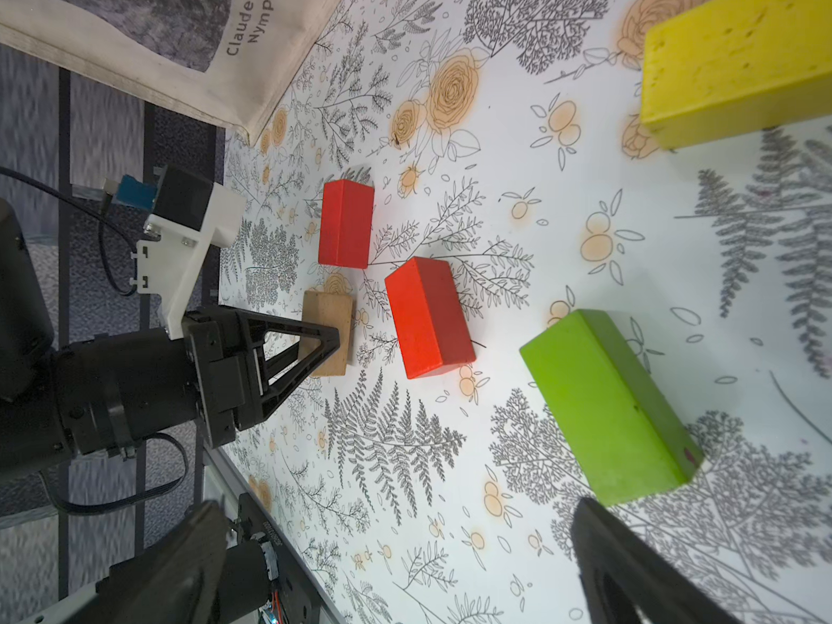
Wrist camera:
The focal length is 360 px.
in-plane offset from the gripper axis to the yellow block at <758, 60> ... right 0.101 meters, up 0.103 meters
the red wooden block at <432, 332> forward offset from fingertips along the gripper's axis ... 0.104 meters
the yellow block at <758, 60> distance along gripper axis ... 0.057 meters
fingertip-to-green block at <634, 448> distance ... 0.085 meters
the red wooden block at <432, 332> lateral offset relative to the gripper ... right 0.020 meters
